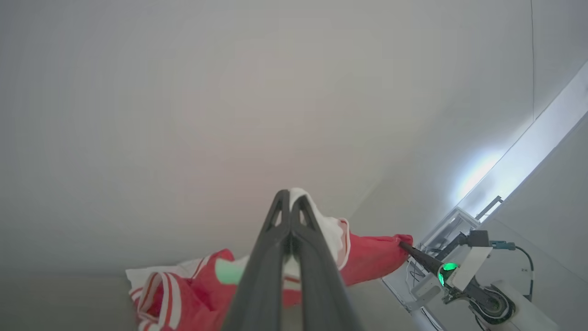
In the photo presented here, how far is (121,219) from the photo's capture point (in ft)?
1.123

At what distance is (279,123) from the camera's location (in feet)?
1.269

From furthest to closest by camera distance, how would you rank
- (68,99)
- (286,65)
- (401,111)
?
(401,111) > (286,65) > (68,99)

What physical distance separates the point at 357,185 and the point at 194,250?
0.410m

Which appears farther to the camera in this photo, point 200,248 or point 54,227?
point 200,248

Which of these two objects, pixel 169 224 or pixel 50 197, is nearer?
pixel 50 197

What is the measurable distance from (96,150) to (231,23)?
0.233 m

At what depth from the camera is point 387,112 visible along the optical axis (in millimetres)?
501

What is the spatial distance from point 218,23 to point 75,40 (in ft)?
0.483

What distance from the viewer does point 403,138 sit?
577 mm

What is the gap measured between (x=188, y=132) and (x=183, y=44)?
11.6 cm

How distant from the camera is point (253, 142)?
1.251 feet

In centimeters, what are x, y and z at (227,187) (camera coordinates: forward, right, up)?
(40.5, -11.5, -5.2)

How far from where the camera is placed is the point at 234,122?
348mm

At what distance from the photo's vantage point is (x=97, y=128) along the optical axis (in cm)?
26.9

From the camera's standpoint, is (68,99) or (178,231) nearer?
(68,99)

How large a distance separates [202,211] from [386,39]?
0.447 m

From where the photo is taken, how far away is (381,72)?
0.433m

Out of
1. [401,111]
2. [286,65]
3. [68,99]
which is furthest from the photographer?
[401,111]

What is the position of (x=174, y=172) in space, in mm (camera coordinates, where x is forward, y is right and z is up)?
(344, -178, -21)

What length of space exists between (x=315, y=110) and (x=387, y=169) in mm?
322

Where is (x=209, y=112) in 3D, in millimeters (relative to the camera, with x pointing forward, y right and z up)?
(322, -116, 65)

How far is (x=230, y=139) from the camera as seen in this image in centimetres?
36.0
